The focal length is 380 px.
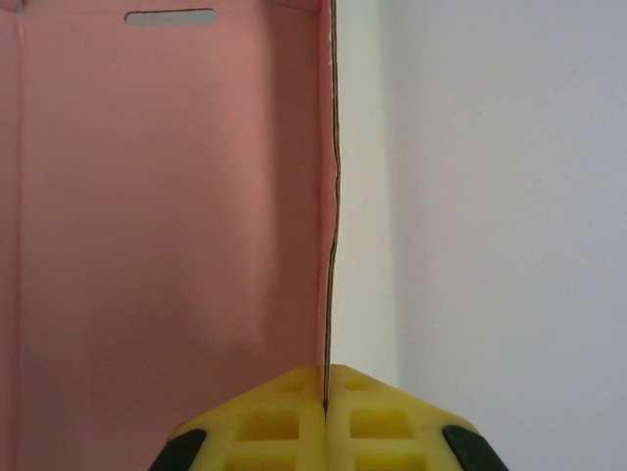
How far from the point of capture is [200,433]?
0.063 m

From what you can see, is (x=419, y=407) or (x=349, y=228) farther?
(x=349, y=228)

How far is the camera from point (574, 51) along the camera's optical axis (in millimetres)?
362

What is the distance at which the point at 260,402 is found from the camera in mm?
73

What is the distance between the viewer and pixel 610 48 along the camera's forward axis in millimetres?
349

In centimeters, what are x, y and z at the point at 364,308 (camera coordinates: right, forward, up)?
(5.3, 41.4, -7.9)

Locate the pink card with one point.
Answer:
[167,196]

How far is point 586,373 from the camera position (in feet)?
1.350

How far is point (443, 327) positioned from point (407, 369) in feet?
0.273

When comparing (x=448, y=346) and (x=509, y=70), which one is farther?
(x=448, y=346)

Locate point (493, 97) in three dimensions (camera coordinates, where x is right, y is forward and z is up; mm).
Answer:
(188, 402, 146)

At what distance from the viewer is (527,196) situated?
40.7 centimetres

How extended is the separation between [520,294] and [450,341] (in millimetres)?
104

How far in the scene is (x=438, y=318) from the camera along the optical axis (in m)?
0.478

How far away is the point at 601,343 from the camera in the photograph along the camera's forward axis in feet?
1.309

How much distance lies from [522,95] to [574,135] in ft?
0.211

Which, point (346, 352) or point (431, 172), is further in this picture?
point (431, 172)

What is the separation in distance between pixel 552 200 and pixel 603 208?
0.045 metres
